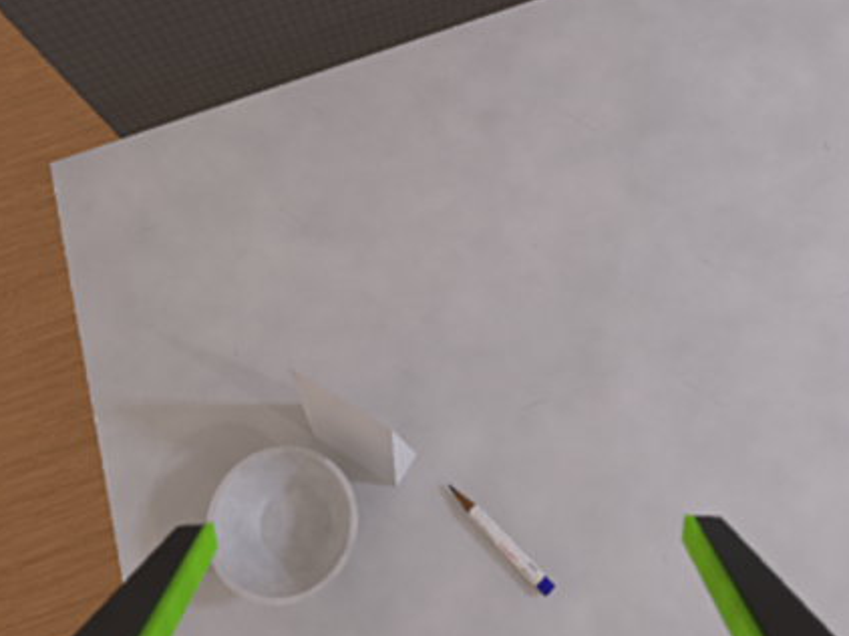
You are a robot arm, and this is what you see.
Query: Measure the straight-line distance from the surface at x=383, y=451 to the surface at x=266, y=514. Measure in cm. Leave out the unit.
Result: 11.5
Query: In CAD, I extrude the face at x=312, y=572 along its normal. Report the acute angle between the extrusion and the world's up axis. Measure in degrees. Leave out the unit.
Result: 55
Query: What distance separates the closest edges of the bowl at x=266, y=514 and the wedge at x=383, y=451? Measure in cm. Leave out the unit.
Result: 1.7
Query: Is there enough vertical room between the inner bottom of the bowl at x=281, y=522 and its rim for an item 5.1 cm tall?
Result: No
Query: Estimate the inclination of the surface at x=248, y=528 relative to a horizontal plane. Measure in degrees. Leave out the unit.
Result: 54
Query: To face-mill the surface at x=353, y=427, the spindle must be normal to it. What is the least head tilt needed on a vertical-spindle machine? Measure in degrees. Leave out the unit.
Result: 76
